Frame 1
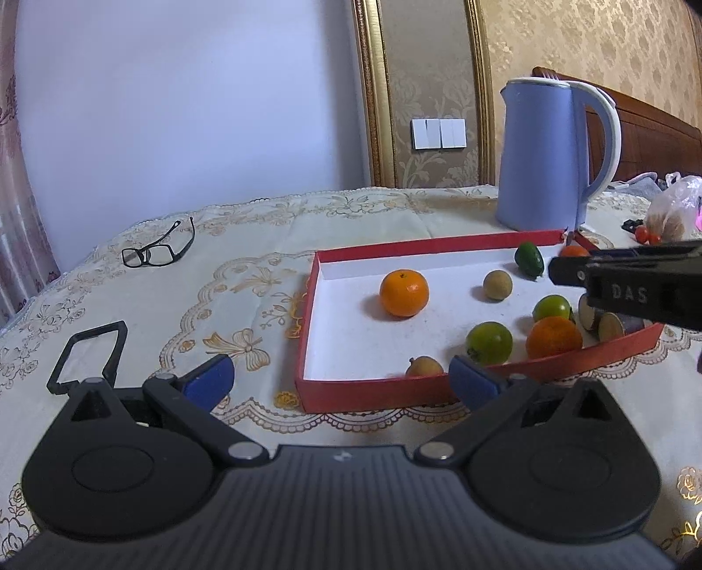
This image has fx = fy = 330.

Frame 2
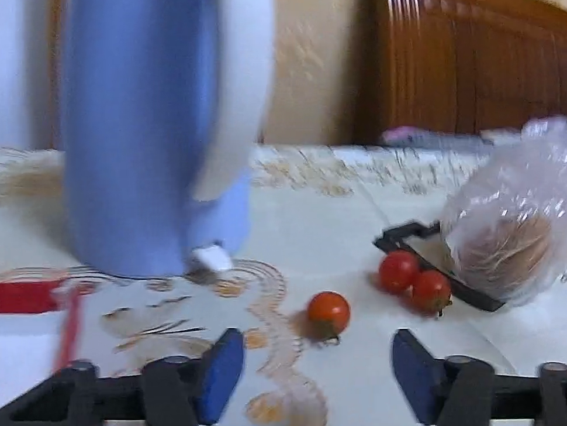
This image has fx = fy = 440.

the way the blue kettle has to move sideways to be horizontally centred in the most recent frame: right.
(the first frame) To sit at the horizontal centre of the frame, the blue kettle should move left.
